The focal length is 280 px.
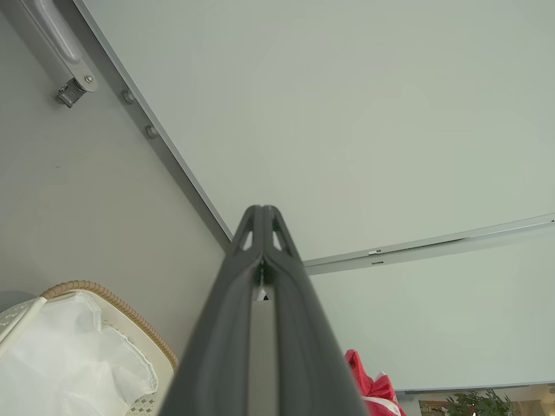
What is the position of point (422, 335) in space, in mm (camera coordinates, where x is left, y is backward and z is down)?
(-589, -1146, 521)

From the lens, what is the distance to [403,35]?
584 millimetres

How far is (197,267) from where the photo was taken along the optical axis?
851 mm

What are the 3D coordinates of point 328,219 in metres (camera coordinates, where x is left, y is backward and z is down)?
(-0.153, -0.867, 0.035)

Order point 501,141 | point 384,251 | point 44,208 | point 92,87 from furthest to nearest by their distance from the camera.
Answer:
point 384,251 > point 501,141 > point 92,87 > point 44,208

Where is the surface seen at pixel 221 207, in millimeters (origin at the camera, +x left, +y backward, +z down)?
(175, -871, -1)

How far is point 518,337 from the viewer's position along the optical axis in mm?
1099

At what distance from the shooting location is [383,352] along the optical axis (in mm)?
1237

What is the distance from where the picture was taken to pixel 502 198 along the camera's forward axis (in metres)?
0.777

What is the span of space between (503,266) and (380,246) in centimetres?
39.3

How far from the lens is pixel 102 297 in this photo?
0.383 meters

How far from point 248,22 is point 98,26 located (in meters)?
0.349

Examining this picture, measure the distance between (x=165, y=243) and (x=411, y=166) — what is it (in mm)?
684

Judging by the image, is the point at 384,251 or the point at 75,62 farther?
the point at 384,251

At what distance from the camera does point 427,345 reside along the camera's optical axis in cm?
117.8

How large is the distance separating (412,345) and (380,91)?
1.058 m

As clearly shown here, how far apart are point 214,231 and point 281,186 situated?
0.341 m

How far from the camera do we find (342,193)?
2.662 feet

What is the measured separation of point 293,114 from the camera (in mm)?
694

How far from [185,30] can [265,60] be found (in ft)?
0.609

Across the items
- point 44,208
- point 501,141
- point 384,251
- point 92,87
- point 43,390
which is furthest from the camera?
point 384,251

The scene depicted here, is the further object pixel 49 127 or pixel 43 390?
pixel 49 127

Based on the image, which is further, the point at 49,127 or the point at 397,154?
the point at 397,154
